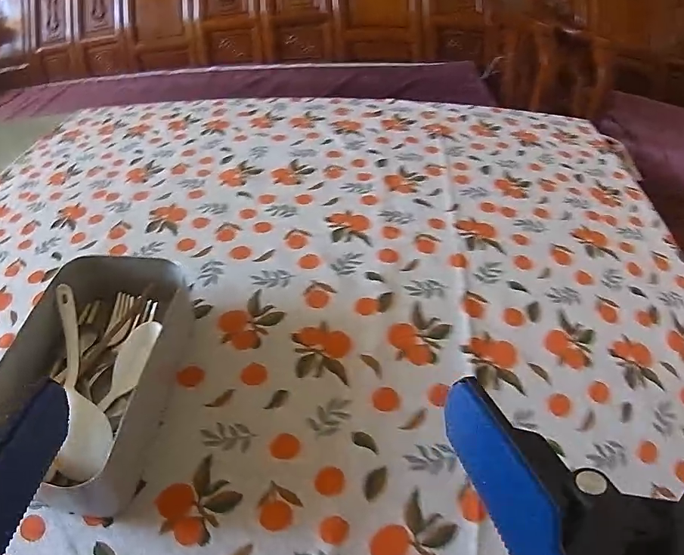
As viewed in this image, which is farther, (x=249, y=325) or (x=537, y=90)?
(x=537, y=90)

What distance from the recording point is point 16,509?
7.1 cm

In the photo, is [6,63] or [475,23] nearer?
[475,23]

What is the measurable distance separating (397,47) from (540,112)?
2.015 feet

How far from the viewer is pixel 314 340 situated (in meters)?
0.374

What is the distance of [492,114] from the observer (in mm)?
722

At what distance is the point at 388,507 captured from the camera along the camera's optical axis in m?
0.271

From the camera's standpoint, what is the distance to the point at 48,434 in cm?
9.1

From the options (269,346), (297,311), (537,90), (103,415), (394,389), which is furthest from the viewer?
(537,90)

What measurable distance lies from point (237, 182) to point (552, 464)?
1.733ft

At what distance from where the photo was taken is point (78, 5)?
125.8 cm

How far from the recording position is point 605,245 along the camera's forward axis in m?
0.467

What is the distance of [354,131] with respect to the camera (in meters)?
0.664

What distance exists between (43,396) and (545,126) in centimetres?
78.5

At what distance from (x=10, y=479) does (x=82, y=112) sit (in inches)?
36.36

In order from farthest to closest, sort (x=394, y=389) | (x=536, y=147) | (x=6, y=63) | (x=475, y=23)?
(x=6, y=63)
(x=475, y=23)
(x=536, y=147)
(x=394, y=389)

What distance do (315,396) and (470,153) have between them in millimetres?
427

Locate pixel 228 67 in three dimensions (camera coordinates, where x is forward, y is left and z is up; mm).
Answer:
(1298, 331, 647)

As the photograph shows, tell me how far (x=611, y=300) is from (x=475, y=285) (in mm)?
146

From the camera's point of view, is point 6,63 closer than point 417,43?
No

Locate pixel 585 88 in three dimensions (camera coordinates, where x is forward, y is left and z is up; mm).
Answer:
(857, -549, 392)

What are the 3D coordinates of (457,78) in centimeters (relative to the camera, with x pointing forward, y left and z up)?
(115.0, -32.9, 52.6)

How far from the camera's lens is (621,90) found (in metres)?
1.193
